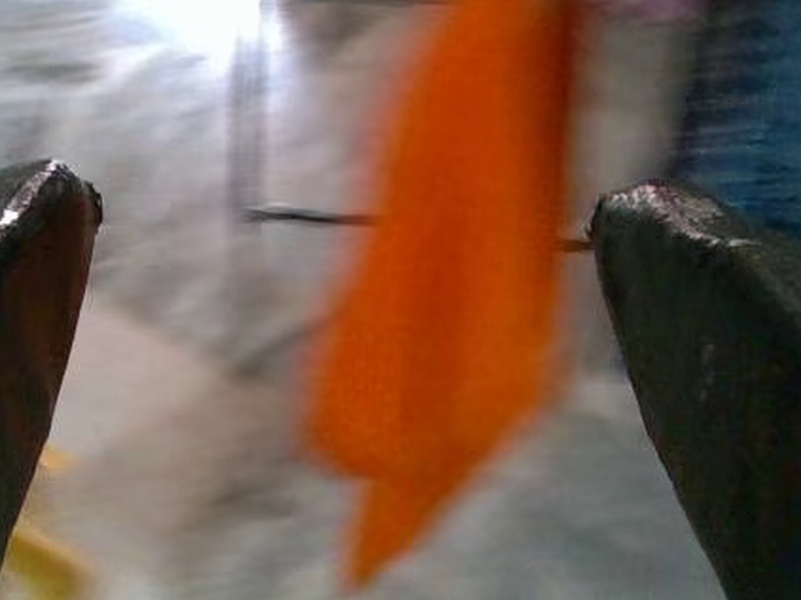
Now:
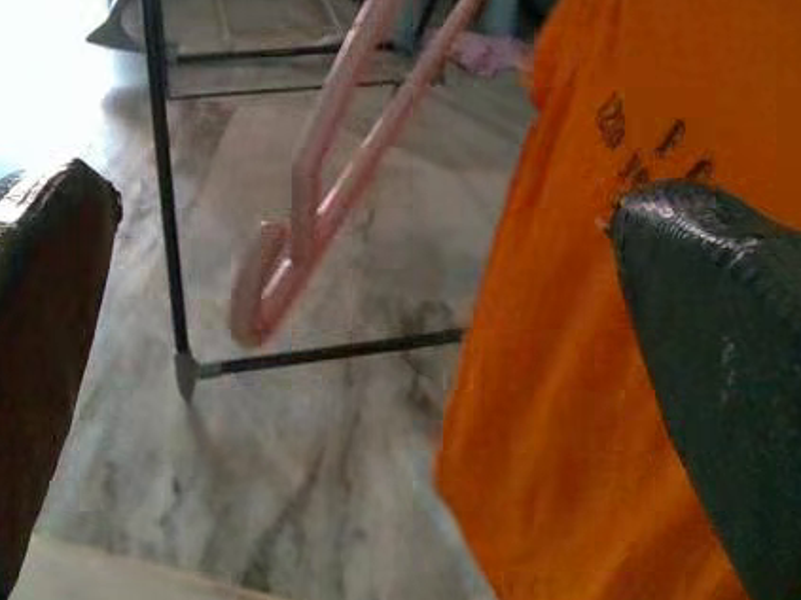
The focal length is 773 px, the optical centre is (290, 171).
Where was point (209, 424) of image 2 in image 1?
[266, 256]
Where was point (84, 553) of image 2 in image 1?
[131, 321]
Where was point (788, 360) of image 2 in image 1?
on the gripper
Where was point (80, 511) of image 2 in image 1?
[137, 292]
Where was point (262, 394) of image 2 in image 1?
[310, 244]
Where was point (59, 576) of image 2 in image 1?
[108, 331]
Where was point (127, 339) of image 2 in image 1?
[216, 180]
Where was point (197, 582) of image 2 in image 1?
[208, 363]
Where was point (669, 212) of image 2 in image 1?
on the gripper
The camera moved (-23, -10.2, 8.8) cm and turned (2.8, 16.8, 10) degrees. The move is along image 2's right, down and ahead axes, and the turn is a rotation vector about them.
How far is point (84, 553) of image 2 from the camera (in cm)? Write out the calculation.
Same point in image 1: (131, 321)
Lens distortion: small
Without the rotation = (131, 321) rotated by (-2.8, -16.8, -10) degrees = (-93, 429)
Shift in x = -93 − 84 = -177 px
Pixels from centre = -93 − 290 = -383 px
Depth = (focal length × move right − pixels from centre × move ahead) / shift = (773 × (-23) − (-383) × 8.8) / (-177) = (-17779 − (-3370.4)) / (-177) = -14408.6 / (-177) = 81.4 cm
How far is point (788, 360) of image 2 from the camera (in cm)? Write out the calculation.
Same point in image 1: it moves with the camera, so can't triangulate
Depth by eye ≈ 6.6 cm
